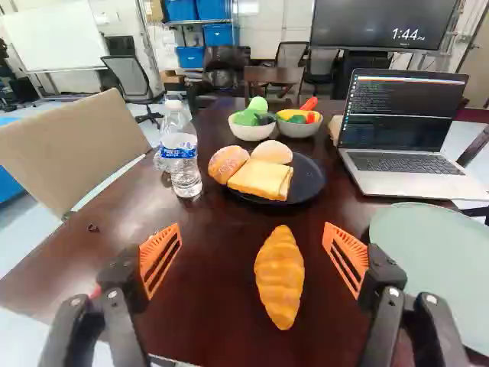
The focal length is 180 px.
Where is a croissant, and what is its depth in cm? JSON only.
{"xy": [280, 277], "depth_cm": 22.1}
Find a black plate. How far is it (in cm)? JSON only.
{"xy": [311, 183], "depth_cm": 42.4}
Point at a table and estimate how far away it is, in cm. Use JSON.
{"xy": [218, 267], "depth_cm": 27.1}
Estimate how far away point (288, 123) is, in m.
0.578
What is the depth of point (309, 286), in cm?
25.0
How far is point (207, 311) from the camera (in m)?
0.226
